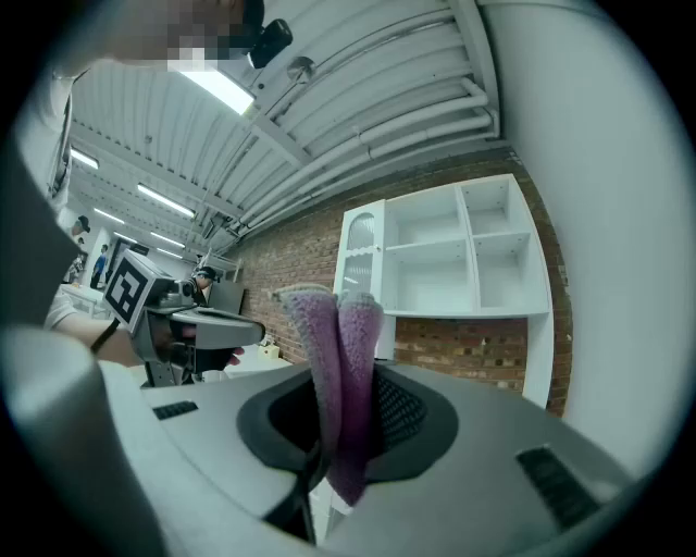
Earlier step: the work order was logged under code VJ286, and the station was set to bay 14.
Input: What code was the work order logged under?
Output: VJ286
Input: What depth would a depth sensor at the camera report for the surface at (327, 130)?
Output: 131.2 centimetres.
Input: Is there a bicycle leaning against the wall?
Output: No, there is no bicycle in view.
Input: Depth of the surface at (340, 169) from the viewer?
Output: 138.4 centimetres.
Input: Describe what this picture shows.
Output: A fisheye view from a gripper shows a purple cloth held between its jaws in a room with brick walls, a white shelving unit and a white metal ceiling with pipes.
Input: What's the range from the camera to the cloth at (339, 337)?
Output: 8.4 centimetres.
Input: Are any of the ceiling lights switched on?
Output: Yes, several ceiling lights are on.
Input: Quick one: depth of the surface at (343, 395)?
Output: 8.1 centimetres.
